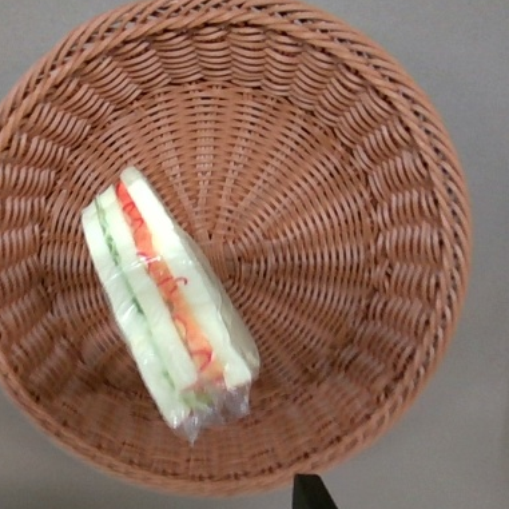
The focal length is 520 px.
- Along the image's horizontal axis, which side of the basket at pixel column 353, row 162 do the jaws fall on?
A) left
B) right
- A
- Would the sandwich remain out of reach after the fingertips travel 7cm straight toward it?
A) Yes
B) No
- A
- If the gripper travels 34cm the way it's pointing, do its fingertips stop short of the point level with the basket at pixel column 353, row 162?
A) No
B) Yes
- A
